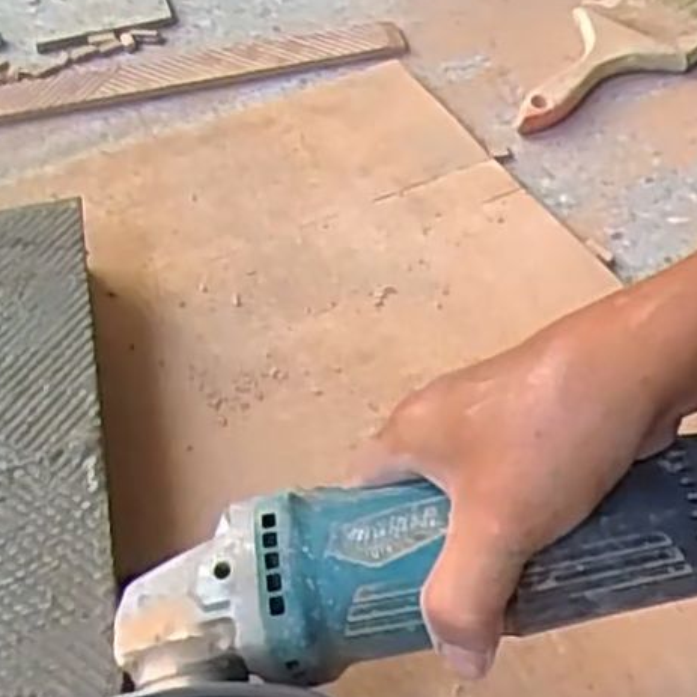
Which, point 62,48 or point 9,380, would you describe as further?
point 62,48

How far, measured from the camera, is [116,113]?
2.314 ft

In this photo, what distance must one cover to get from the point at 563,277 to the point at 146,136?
30.3 centimetres

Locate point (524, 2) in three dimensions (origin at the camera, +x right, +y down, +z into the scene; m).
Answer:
(0.143, -0.281, 0.803)

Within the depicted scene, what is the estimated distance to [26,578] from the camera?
43.0 centimetres

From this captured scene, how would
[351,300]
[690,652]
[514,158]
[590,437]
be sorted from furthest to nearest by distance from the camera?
[514,158]
[351,300]
[690,652]
[590,437]

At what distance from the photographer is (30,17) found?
763mm

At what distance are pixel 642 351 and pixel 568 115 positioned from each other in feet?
1.346

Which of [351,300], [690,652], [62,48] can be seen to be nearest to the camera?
[690,652]

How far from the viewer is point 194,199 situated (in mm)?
640

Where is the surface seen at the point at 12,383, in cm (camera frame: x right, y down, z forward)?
(-16.7, 1.7, 49.0)

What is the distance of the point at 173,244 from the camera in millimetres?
616

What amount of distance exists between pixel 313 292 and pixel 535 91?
24.1 cm

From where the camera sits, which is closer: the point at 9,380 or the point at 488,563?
the point at 488,563

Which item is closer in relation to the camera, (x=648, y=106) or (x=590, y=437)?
(x=590, y=437)

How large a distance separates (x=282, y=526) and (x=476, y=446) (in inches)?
3.19

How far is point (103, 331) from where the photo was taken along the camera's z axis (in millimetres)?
573

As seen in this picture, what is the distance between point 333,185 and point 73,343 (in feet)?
0.725

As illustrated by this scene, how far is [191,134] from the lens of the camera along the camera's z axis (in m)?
0.685

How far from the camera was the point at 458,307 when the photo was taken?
1.946 feet

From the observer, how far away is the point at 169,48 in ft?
2.458

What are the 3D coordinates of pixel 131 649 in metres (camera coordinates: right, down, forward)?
(-0.080, 0.110, 0.370)

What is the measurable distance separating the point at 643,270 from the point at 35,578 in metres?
0.399
